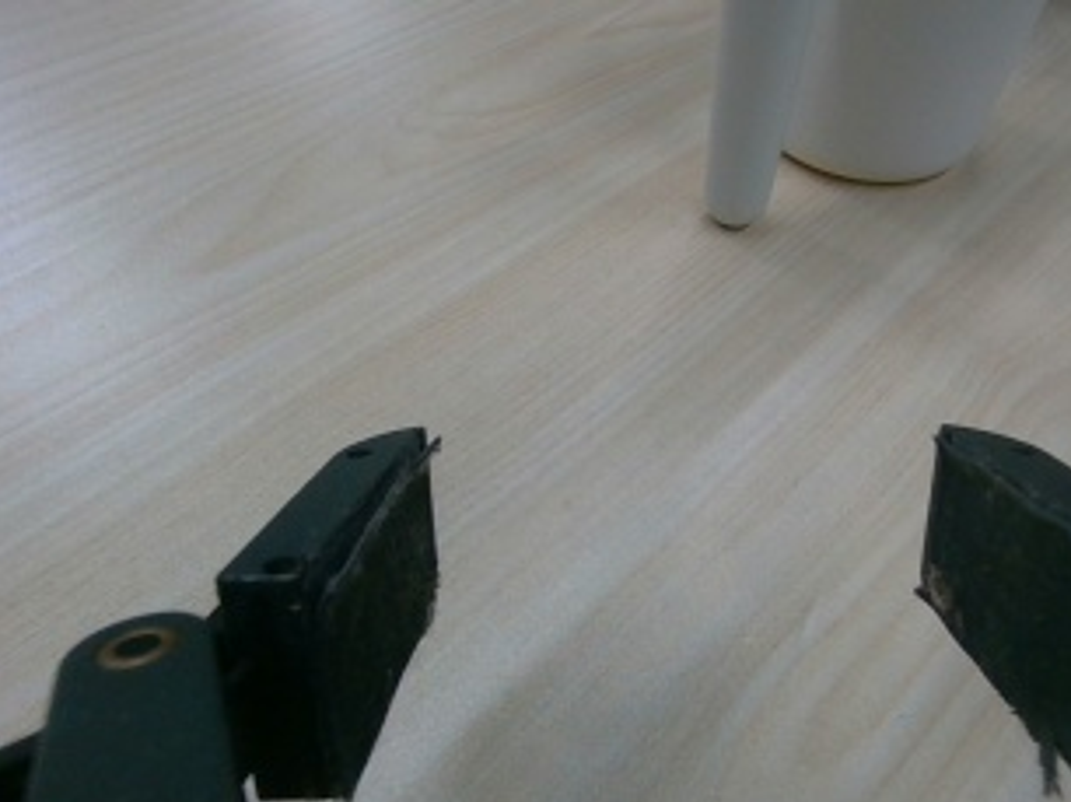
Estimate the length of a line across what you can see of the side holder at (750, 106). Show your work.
Actual size: about 1.7 cm
Edges: (714, 103), (786, 118)
Apparent size = sqrt((786 - 714)^2 + (118 - 103)^2) = 74 px
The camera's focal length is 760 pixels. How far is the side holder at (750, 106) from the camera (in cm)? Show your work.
Distance = focal length * actual size / apparent size = 760 * 1.7 / 74 = 17.5 cm
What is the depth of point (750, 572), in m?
0.145
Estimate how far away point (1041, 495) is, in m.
0.077
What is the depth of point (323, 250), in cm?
19.5
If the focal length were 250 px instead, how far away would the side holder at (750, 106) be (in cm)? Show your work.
Distance = focal length * actual size / apparent size = 250 * 1.7 / 74 = 5.7 cm
